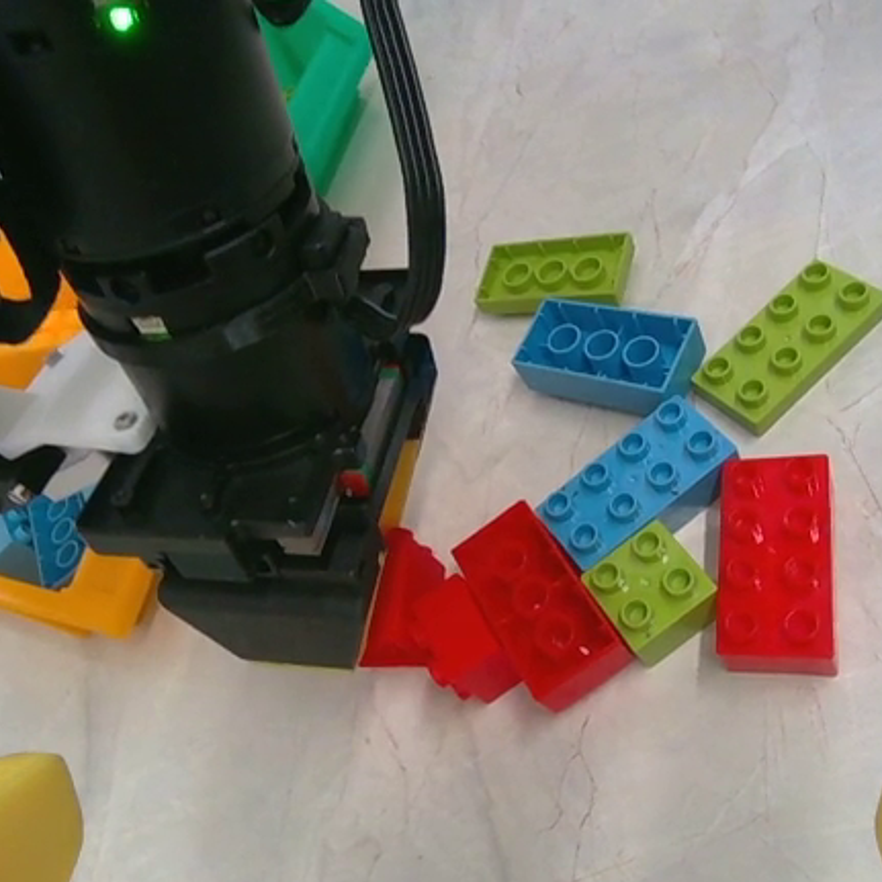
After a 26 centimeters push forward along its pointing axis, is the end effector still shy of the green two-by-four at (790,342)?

no

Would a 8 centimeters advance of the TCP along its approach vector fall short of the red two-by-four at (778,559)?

yes

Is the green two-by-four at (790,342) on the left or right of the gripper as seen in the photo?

right

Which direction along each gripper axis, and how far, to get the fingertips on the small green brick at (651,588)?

right by 5.5 centimeters, then down by 6.2 centimeters, then forward by 14.1 centimeters

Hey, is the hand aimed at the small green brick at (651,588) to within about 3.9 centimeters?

no

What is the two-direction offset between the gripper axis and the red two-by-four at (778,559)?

right by 9.0 centimeters, then down by 4.8 centimeters

